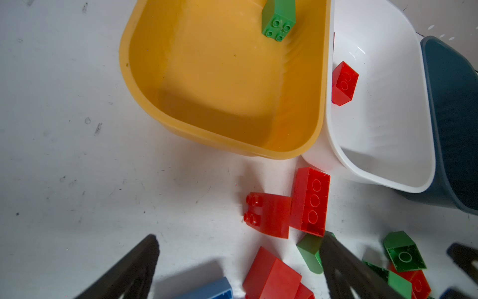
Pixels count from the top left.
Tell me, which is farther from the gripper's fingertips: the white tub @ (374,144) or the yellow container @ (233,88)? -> the white tub
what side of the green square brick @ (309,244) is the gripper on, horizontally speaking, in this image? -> left
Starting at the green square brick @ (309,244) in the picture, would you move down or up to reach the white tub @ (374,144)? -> up
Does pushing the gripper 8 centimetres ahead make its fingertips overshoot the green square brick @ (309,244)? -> yes
